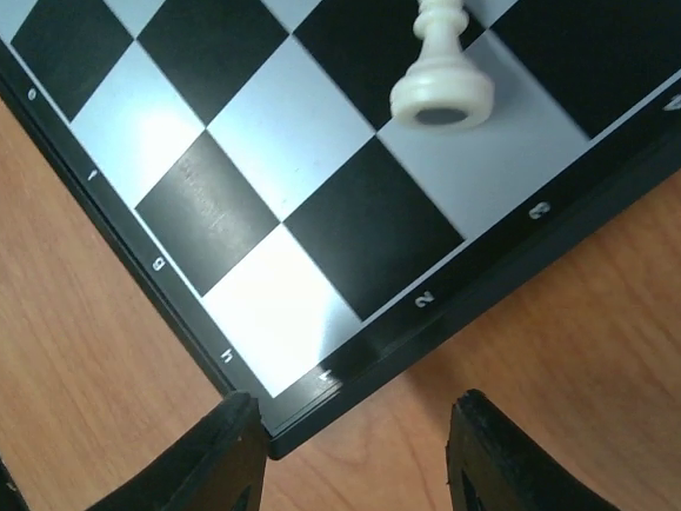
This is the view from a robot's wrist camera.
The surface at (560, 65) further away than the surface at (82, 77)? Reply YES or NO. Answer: NO.
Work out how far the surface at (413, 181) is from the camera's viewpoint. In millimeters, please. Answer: Around 104 mm.
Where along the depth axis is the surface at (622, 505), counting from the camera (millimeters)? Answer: Around 113 mm.
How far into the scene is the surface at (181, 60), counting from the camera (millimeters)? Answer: Around 117 mm.
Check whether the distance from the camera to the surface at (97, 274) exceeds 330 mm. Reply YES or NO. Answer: NO.
